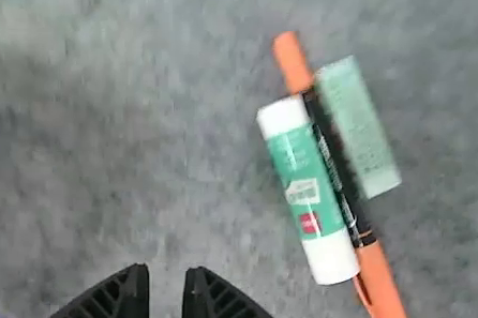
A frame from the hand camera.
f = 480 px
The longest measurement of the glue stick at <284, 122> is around 8.4 centimeters.
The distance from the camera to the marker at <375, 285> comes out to 21.8 centimeters.
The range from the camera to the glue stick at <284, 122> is 21.6 centimeters.
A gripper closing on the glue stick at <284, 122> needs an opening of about 2.0 centimeters.
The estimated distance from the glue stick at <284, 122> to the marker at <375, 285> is 8.4 centimeters.
